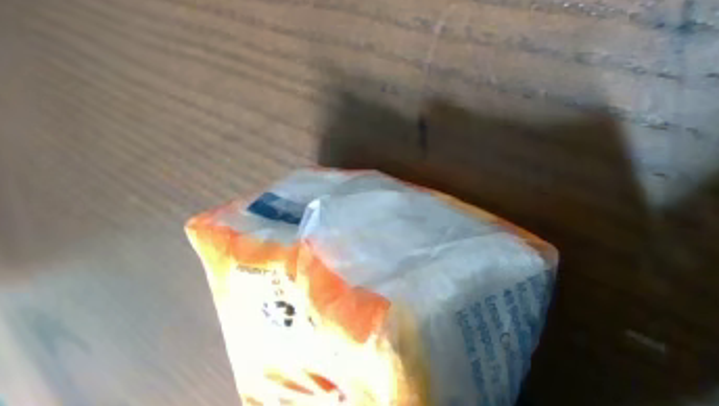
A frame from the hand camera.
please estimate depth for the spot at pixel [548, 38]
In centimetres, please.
It's about 7.1 cm away.
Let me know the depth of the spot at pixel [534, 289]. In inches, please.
Roughly 3.1 in from the viewpoint.
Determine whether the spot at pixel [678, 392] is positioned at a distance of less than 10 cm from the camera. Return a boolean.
true
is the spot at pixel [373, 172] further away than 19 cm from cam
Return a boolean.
false
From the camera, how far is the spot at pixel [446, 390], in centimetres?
Somewhere near 7.5 cm.
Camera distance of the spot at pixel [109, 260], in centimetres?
It's 22.5 cm away.
